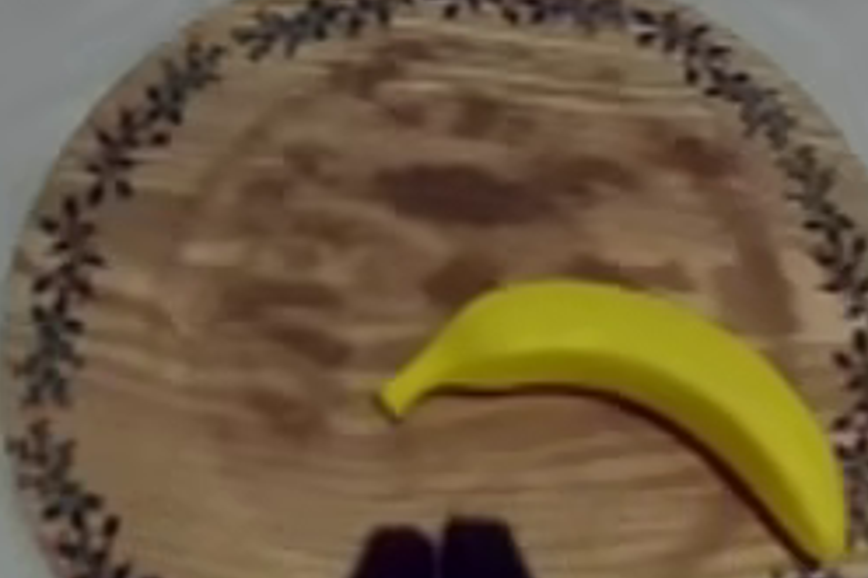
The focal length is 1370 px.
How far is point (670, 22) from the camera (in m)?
0.498
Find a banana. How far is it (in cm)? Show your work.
Pixel: (554, 331)
Edge pixels: (442, 329), (833, 461)
Size in the image = sqrt((833 - 442)**2 + (461 - 329)**2) = 413 px
Real size ~ 12.6 cm
Depth = focal length * real size / size in the image = 1370 * 12.6 / 413 = 41.8 cm
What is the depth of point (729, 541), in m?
0.409
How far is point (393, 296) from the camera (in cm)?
44.6
